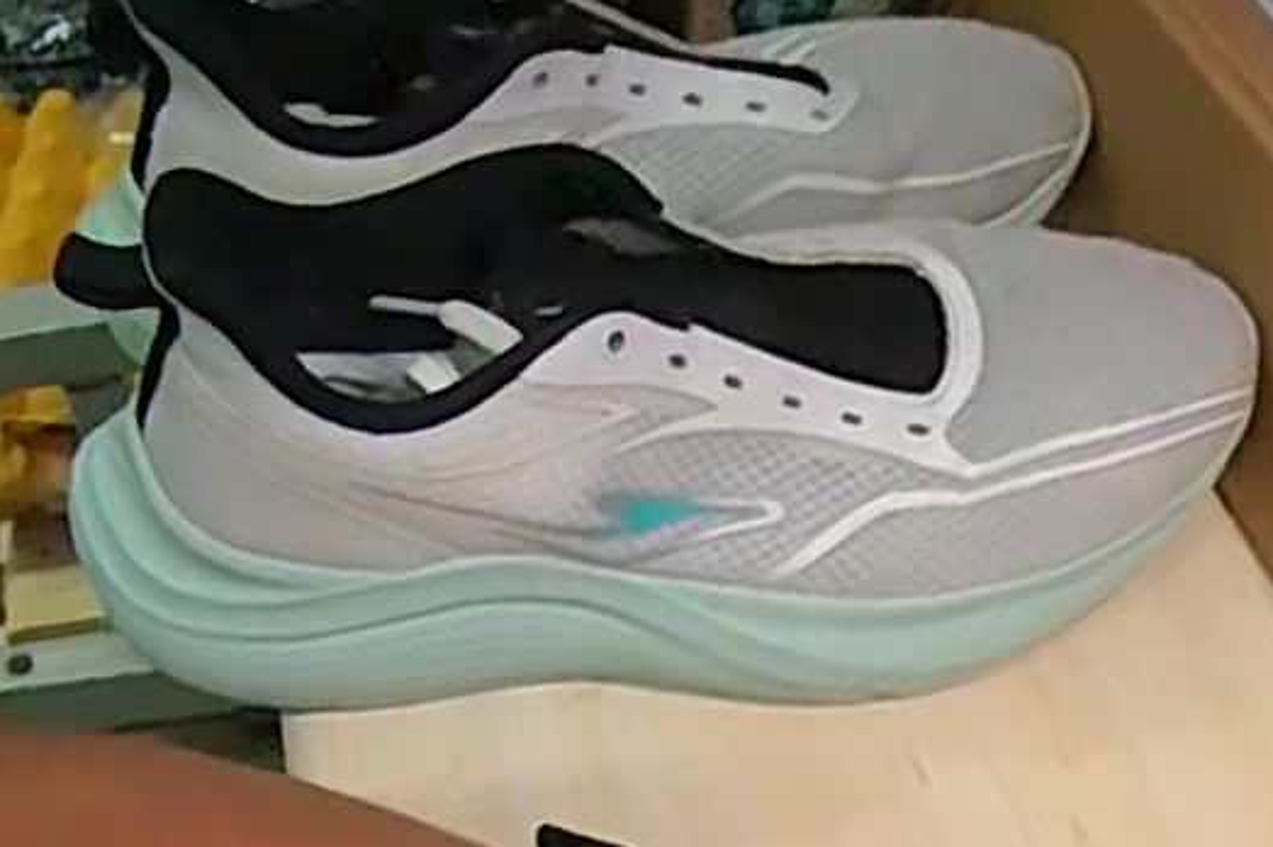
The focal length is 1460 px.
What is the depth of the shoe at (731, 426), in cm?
34.2
